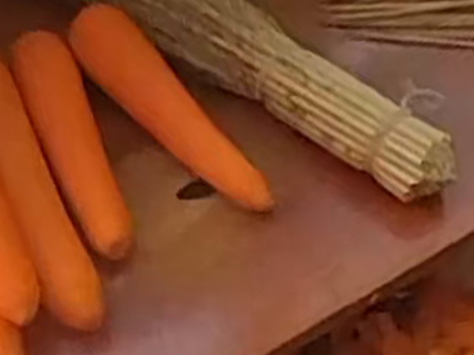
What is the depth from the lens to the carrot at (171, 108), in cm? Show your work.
Opposite edges: (85, 6), (257, 211)
True span across the view ≈ 15.8 cm
Span in pixels = √((257 - 85)² + (211 - 6)²) = 268 px
Focal length ≈ 990 px
Depth = focal length × true span / span in pixels = 990 × 15.8 / 268 = 58.4 cm
